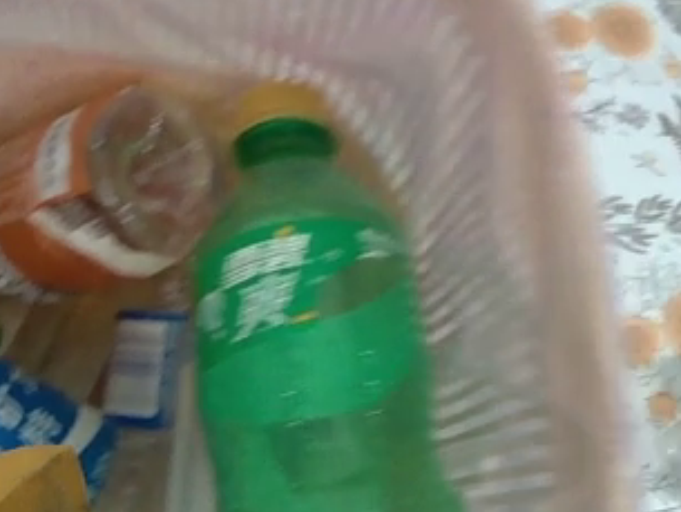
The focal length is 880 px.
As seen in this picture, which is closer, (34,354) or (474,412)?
(474,412)

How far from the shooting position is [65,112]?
11.35 inches

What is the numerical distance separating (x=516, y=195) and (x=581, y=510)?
2.52 inches

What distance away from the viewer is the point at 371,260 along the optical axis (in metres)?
0.229

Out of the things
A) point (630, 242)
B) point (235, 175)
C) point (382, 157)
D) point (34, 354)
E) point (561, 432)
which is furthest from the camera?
point (630, 242)

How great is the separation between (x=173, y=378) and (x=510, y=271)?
0.586ft

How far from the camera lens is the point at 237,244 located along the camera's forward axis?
23.0 centimetres

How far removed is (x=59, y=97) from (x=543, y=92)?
0.562 feet

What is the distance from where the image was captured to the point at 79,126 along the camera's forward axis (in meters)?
0.273

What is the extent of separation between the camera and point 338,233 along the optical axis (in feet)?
0.749

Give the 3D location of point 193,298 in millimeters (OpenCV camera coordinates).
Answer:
(-38, 11, 239)

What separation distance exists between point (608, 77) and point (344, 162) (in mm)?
332

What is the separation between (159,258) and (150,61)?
0.064 m

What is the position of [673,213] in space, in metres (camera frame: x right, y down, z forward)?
(0.201, -0.025, 0.515)

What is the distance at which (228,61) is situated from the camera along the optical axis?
25.2 centimetres

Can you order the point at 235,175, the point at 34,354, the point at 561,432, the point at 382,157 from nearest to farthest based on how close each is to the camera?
the point at 561,432
the point at 382,157
the point at 235,175
the point at 34,354

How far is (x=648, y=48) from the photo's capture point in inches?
21.53

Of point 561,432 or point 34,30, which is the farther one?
point 34,30

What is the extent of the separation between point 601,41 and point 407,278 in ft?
1.199

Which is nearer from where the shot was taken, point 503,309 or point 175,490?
point 503,309

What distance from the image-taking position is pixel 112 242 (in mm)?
283

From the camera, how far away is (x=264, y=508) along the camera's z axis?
206 mm

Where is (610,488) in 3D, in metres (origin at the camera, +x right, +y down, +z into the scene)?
(0.046, 0.039, 0.151)
